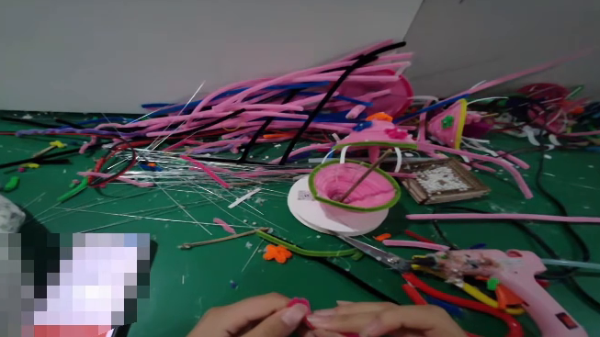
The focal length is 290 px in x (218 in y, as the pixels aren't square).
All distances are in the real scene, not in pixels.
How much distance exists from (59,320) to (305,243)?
27.6 centimetres

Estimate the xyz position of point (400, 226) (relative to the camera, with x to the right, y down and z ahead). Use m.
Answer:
(0.119, 0.093, 0.353)

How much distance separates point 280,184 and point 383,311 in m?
0.251

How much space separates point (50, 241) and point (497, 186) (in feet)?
1.864

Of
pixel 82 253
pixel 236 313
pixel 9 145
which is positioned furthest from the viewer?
pixel 9 145

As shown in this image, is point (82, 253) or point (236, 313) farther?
point (82, 253)

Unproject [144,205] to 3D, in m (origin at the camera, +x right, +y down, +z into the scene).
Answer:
(-0.188, 0.057, 0.319)

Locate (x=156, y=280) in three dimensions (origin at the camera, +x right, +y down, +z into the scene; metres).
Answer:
(-0.139, 0.143, 0.243)

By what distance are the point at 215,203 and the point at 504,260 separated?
0.302m

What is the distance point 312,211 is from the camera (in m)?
0.338

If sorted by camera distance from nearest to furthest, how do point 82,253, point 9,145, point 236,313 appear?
1. point 236,313
2. point 82,253
3. point 9,145

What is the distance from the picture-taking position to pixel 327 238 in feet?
1.032

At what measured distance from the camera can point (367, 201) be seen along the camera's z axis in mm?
342

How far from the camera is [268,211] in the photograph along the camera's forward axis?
34.0 cm

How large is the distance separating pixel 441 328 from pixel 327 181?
227 millimetres

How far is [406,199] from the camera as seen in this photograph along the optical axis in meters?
0.400

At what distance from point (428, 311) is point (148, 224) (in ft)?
0.914

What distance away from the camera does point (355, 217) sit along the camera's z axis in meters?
0.342

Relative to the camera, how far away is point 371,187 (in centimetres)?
35.1

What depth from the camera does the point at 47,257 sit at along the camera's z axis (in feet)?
0.766

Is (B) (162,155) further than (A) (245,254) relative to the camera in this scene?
Yes

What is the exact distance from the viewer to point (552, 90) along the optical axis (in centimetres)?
65.8
